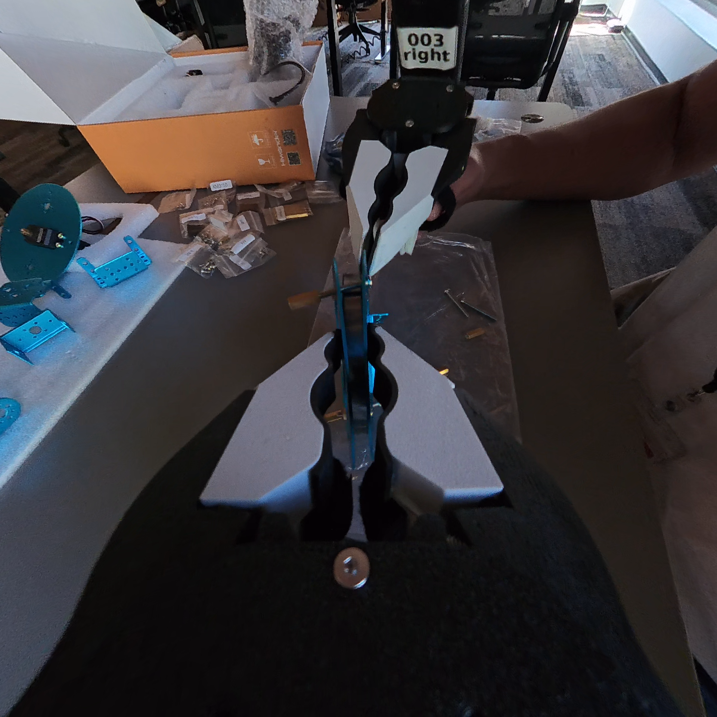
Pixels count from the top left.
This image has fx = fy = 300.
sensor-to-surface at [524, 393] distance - 235 mm
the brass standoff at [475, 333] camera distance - 267 mm
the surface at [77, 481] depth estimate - 216 mm
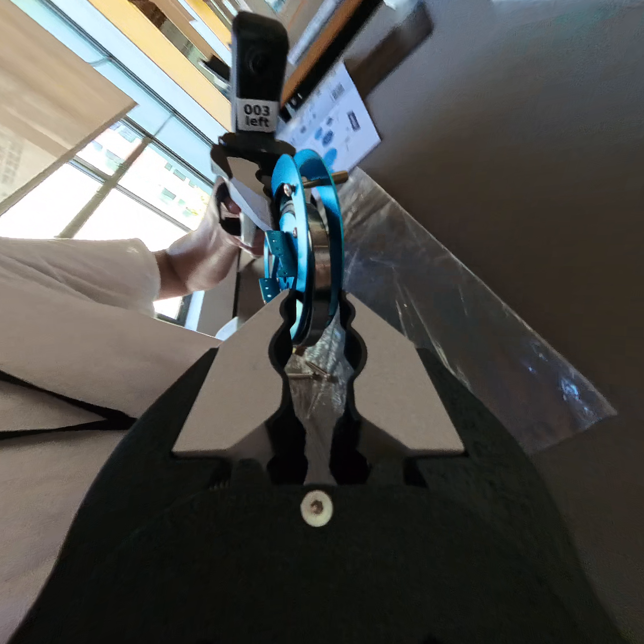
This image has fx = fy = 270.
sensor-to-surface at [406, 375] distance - 83 mm
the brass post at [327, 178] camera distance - 142 mm
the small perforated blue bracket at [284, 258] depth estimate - 160 mm
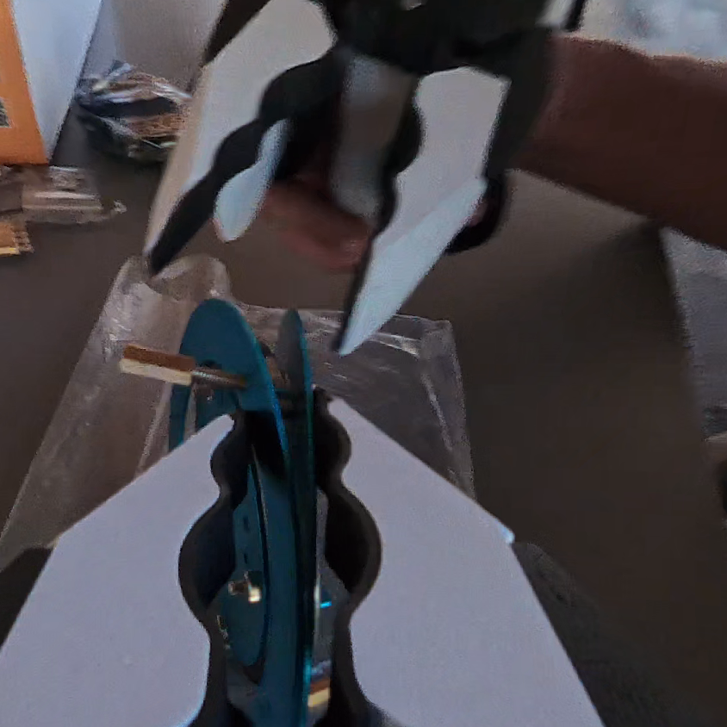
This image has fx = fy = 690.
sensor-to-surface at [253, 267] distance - 368 mm
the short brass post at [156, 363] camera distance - 144 mm
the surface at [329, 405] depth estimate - 128 mm
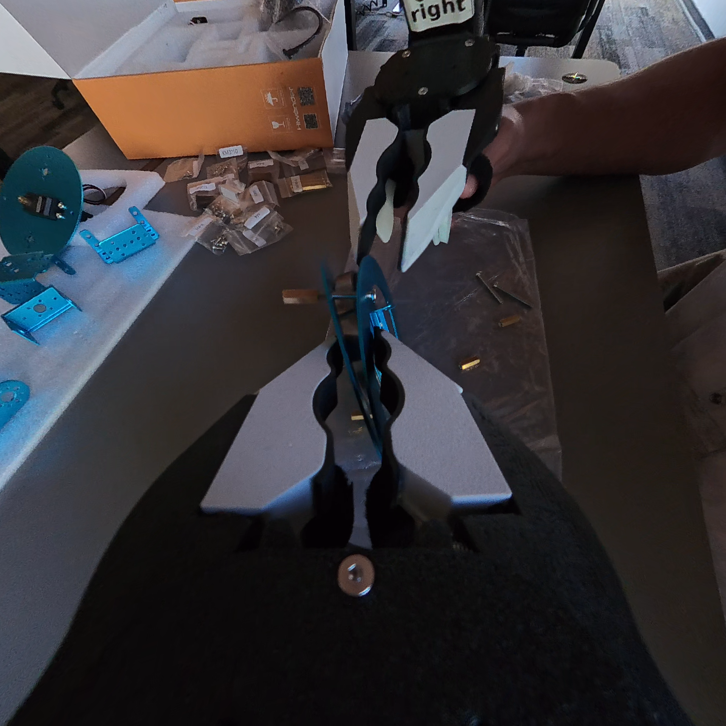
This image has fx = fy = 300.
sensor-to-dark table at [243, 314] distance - 272 mm
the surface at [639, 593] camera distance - 164 mm
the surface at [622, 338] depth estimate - 240 mm
